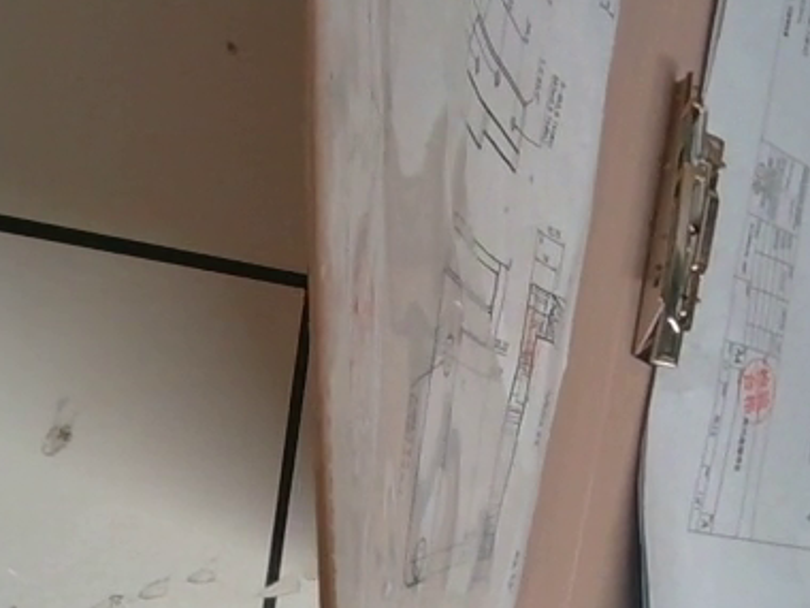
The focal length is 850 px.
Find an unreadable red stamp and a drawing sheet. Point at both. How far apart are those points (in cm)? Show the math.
Unreadable red stamp: at (757, 378), depth ≈ 31.8 cm
Drawing sheet: at (806, 478), depth ≈ 33.5 cm
Offset across the image ≈ 5.0 cm
Depth offset = 33.5 - 31.8 = 1.7 cm
Distance = √(offset across the image² + depth offset²) = √(5.0² + 1.7²) = 5.3 cm
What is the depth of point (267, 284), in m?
0.225
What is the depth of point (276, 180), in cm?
22.4
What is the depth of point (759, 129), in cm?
31.0
